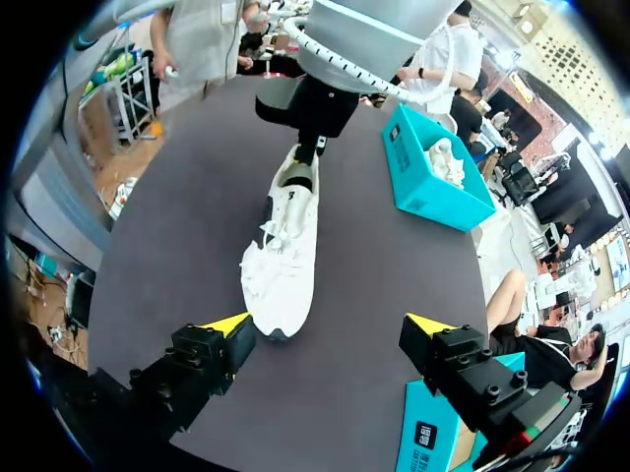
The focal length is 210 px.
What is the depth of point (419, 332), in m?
0.088
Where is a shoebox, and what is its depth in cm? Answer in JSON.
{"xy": [425, 196], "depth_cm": 45.0}
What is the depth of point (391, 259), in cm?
43.2
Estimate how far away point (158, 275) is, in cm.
26.6
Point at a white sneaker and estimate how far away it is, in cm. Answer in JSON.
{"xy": [279, 261], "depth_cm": 27.6}
